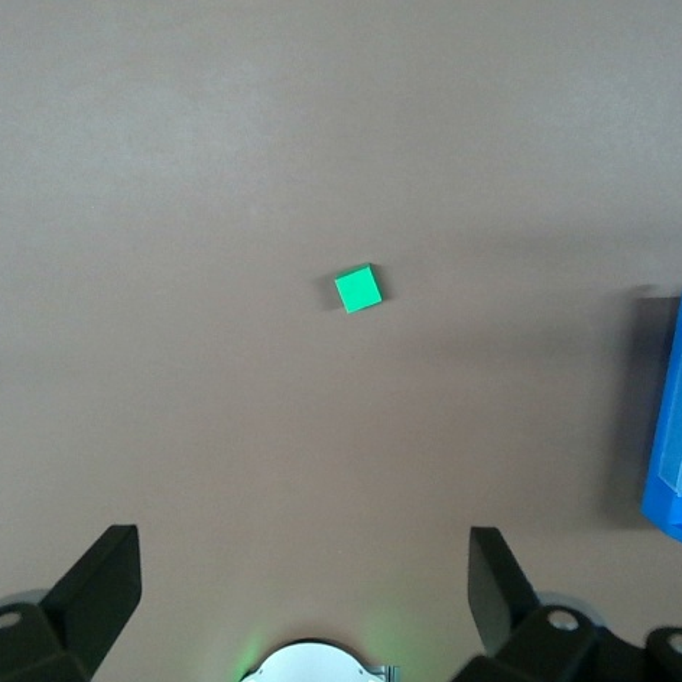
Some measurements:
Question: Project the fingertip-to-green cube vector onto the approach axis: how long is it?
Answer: roughly 391 millimetres

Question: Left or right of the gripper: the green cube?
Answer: right

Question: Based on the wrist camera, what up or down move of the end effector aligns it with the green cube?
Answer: 91 millimetres up

